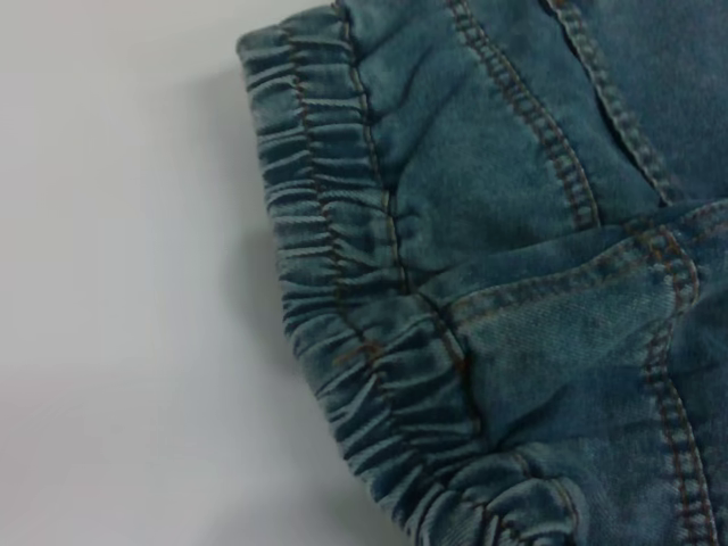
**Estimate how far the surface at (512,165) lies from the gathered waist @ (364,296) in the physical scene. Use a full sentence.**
A string stretched from the gathered waist @ (364,296) to the surface at (512,165) would measure 7.6 cm.

